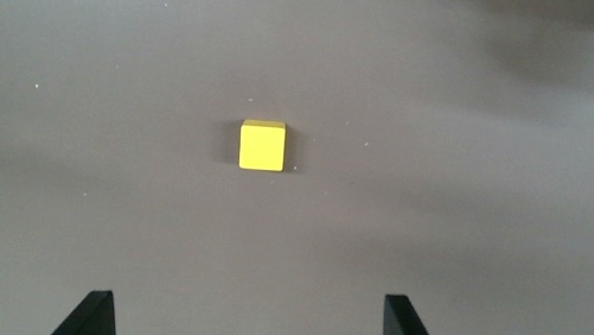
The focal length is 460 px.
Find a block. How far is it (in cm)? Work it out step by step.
Location: (262, 145)
Edges: (260, 169), (264, 120)
Size in pixels = √((264 - 260)² + (169 - 120)²) = 49 px
Actual size ≈ 5.7 cm
Distance = focal length · actual size / size in pixels = 460 · 5.7 / 49 = 53.5 cm
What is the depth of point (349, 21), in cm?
53.8
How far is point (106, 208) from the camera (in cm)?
59.2
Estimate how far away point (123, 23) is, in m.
0.55
